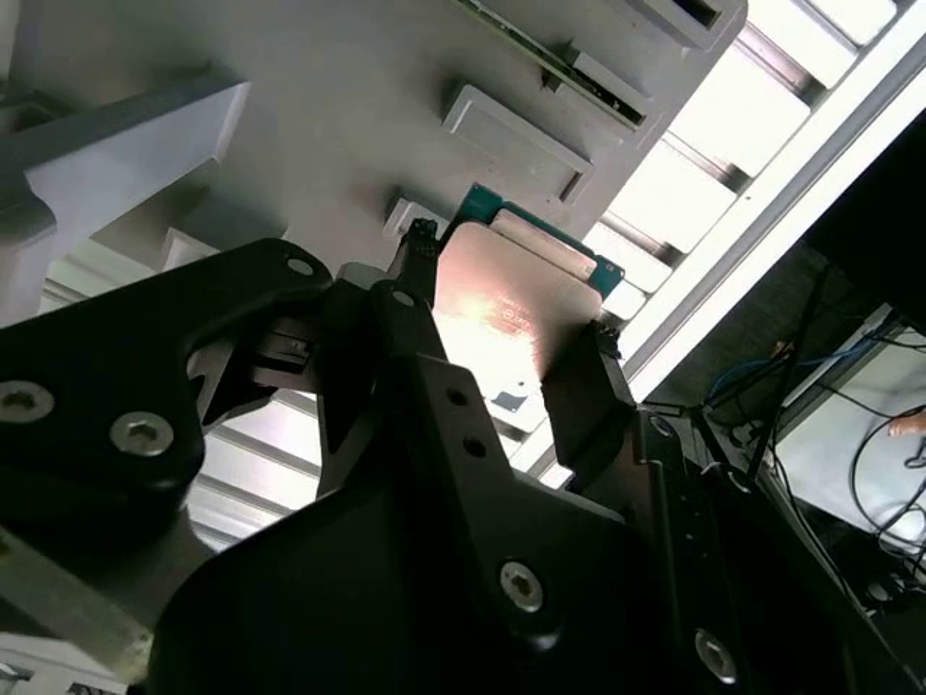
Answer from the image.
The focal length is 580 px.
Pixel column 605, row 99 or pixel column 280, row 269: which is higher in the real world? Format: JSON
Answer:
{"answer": "pixel column 280, row 269"}
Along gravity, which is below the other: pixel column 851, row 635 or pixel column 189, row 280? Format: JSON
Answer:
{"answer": "pixel column 189, row 280"}
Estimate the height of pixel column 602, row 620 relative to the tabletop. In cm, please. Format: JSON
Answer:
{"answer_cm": 19.1}
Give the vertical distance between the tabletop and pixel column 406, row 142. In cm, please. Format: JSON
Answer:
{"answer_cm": 0.0}
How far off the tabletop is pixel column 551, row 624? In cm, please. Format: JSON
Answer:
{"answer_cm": 19.5}
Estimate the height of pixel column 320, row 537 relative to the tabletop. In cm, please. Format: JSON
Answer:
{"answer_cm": 18.6}
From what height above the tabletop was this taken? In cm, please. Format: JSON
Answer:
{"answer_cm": 22.9}
